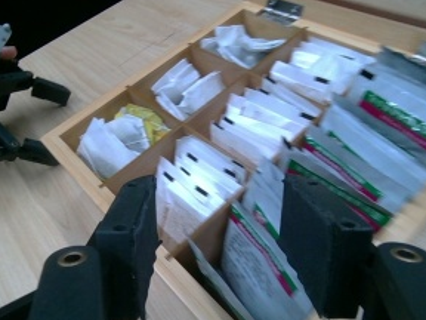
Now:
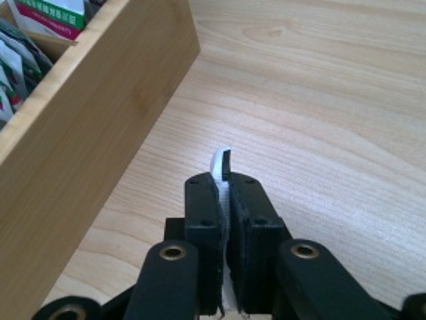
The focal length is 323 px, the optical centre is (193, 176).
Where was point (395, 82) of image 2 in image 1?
out of view
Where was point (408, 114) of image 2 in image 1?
out of view
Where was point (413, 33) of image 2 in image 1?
out of view
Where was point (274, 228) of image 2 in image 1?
on the gripper
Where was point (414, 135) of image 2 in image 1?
out of view
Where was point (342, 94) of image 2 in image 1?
out of view
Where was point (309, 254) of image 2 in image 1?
on the gripper
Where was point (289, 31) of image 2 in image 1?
out of view
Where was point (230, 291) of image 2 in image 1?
on the gripper
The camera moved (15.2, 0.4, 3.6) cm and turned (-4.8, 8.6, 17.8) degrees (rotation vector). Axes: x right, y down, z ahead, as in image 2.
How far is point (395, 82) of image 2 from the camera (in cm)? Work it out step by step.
Match in image 1: out of view, so can't triangulate
Depth ≈ 18.9 cm
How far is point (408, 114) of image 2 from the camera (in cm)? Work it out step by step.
Match in image 1: out of view, so can't triangulate
Depth ≈ 17.8 cm
